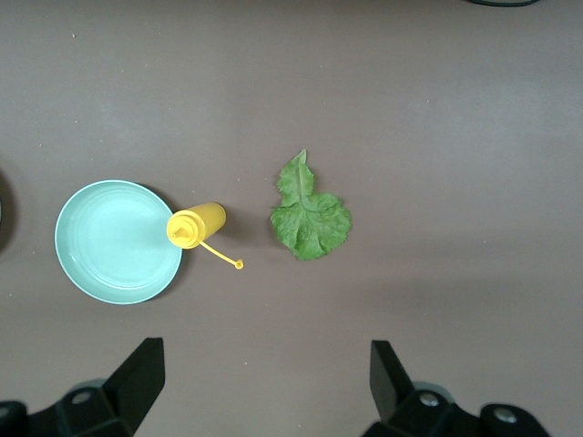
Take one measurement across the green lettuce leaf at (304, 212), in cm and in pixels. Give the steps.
Physical span ≈ 14.2 cm
Opposite edges: (280, 177), (331, 250)
Span in pixels = sqrt((331 - 280)^2 + (250 - 177)^2) = 89 px
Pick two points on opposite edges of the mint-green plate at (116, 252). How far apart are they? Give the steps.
Physical span ≈ 19.7 cm
Opposite edges: (100, 181), (132, 302)
Span in pixels = sqrt((132 - 100)^2 + (302 - 181)^2) = 125 px
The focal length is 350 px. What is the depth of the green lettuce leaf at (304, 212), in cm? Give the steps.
Distance = focal length * physical span / span in pixels = 350 * 14.2 / 89 = 55.8 cm
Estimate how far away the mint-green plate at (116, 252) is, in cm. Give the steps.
Distance = focal length * physical span / span in pixels = 350 * 19.7 / 125 = 55.2 cm
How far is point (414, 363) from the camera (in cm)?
59.9
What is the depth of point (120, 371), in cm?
12.1
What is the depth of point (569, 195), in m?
0.558
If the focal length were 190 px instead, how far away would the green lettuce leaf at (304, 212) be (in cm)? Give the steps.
Distance = focal length * physical span / span in pixels = 190 * 14.2 / 89 = 30.3 cm
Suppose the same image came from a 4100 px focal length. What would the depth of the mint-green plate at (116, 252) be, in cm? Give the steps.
Distance = focal length * physical span / span in pixels = 4100 * 19.7 / 125 = 646.2 cm
